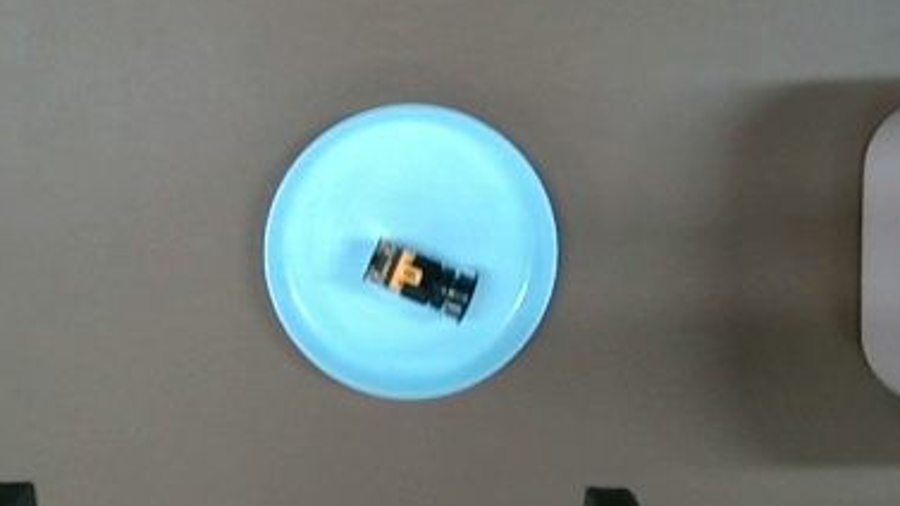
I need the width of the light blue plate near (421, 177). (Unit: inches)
About 7.3 in across.
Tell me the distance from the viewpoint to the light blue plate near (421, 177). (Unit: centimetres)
Depth: 59.8 cm.
